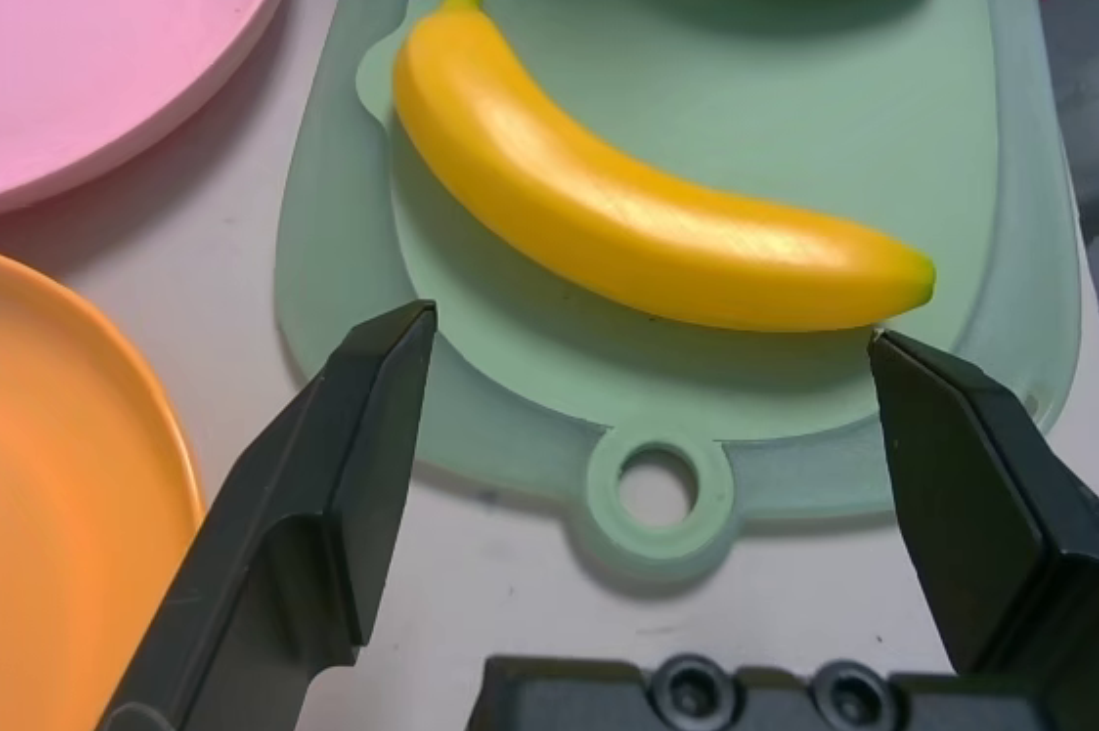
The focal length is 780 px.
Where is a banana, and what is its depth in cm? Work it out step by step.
Position in the image: (648, 210)
Edge pixels: (399, 53), (843, 329)
Apparent size = sqrt((843 - 399)^2 + (329 - 53)^2) = 523 px
True size: about 13.5 cm
Distance from the camera = focal length * true size / apparent size = 780 * 13.5 / 523 = 20.1 cm
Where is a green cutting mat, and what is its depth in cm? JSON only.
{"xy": [982, 124], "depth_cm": 22.6}
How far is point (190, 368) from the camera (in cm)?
20.0
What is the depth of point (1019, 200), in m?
0.216
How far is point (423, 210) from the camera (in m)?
0.216
